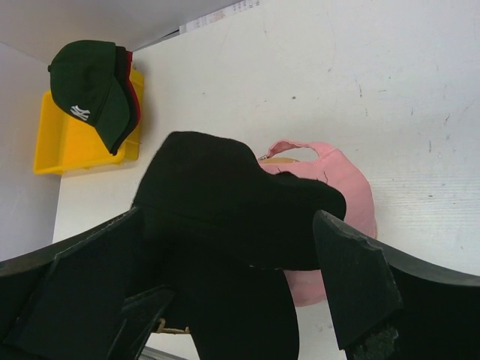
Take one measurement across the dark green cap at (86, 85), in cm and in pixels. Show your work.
Physical size ≈ 19.0 cm
Edge pixels: (77, 41), (97, 131)
Apparent size = sqrt((97 - 77)^2 + (131 - 41)^2) = 92 px
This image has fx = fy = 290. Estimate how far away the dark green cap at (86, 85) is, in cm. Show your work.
Depth = focal length * physical size / apparent size = 290 * 19.0 / 92 = 59.9 cm
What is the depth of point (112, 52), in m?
0.627
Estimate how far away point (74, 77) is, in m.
0.598
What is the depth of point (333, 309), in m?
0.119
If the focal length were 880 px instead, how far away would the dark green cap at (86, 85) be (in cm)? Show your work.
Depth = focal length * physical size / apparent size = 880 * 19.0 / 92 = 181.7 cm
